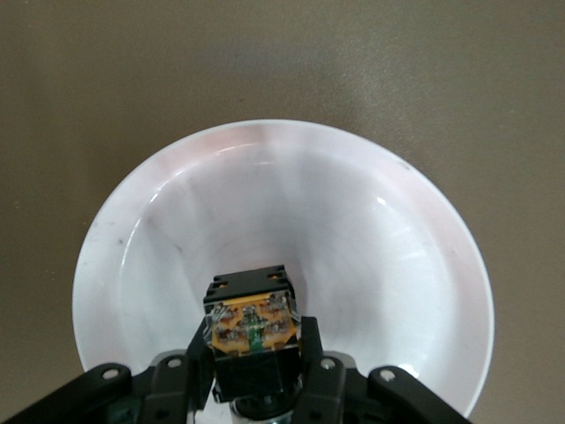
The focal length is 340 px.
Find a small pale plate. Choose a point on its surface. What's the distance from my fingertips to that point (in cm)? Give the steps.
Where the fingertips would meet: pixel (262, 337), depth ~ 16.4 cm
Small pale plate: pixel (380, 253), depth ~ 15.4 cm
Forward = object depth - fingertip depth = 15.4 - 16.4 = -1.0 cm
Right of the fingertips ~ 5.4 cm
Down from the fingertips ~ -4.1 cm
Distance = sqrt(forward**2 + right**2 + down**2) = sqrt((-1.0)**2 + 5.4**2 + (-4.1)**2) = 6.9 cm
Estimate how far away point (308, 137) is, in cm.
14.1
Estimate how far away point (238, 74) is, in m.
0.150
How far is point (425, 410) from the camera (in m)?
0.094
